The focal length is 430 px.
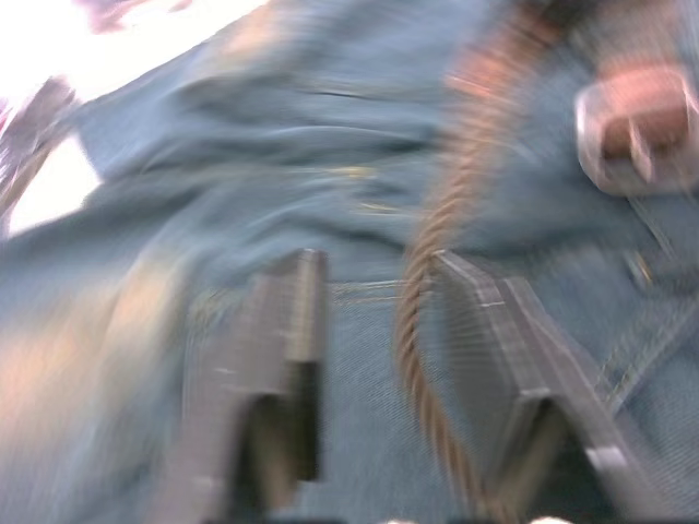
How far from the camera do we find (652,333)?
16.1cm

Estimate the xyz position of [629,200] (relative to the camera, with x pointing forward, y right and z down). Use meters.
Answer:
(0.193, 0.128, -0.027)

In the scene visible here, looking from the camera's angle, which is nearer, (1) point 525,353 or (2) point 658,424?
(1) point 525,353

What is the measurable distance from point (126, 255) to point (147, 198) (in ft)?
0.137

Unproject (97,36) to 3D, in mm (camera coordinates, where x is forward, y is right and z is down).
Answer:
(466, -270, -242)

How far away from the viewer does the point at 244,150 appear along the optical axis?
0.280 meters

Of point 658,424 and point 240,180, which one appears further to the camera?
point 240,180

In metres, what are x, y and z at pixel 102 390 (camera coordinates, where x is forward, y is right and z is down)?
(0.229, -0.130, 0.070)

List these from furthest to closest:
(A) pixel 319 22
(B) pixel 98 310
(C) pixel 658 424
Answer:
1. (A) pixel 319 22
2. (B) pixel 98 310
3. (C) pixel 658 424

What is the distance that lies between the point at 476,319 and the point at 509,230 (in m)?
0.143

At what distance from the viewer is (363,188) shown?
0.804 ft

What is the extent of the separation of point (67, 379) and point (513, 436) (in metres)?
0.260

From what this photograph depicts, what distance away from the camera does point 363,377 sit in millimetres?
190

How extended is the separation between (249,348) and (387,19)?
32.9 cm

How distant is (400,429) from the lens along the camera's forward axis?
0.174 meters

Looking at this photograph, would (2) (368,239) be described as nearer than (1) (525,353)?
No

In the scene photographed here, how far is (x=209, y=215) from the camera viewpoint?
0.267 metres

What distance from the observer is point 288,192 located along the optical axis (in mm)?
260

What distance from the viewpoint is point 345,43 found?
315 mm

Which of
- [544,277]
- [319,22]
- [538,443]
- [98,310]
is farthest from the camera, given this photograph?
[319,22]

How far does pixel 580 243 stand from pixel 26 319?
331 millimetres

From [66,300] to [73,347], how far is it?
0.040 metres

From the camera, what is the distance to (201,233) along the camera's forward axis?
0.263 metres
